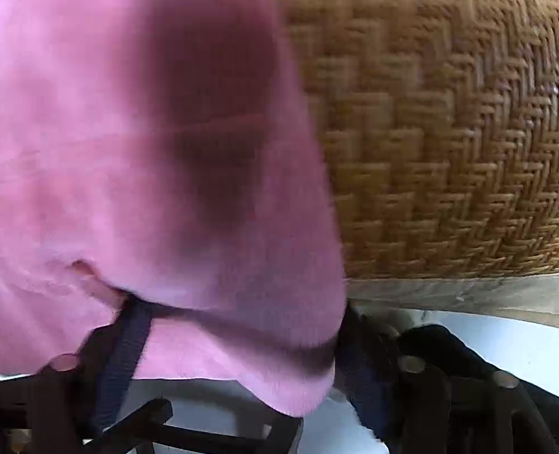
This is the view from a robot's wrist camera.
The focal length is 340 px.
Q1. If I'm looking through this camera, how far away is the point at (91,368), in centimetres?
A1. 6.8 centimetres.

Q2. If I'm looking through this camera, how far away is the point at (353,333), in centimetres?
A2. 9.1 centimetres.

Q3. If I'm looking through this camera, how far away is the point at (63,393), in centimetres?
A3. 5.8 centimetres.

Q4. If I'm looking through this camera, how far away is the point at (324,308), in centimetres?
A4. 8.5 centimetres.

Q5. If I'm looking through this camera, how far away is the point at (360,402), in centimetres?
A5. 7.8 centimetres.

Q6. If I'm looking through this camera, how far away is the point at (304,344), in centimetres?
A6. 9.2 centimetres.

